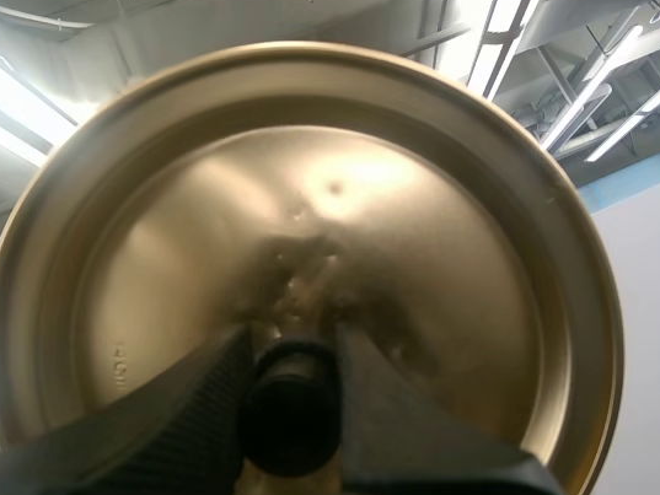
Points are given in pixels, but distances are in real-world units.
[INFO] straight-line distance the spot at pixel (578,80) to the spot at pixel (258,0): 11.7 feet.
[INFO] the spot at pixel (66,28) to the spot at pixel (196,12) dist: 2.3 feet.
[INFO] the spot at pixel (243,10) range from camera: 6.8 feet.
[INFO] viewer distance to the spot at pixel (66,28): 7.5 feet.
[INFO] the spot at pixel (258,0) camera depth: 6.7 feet.
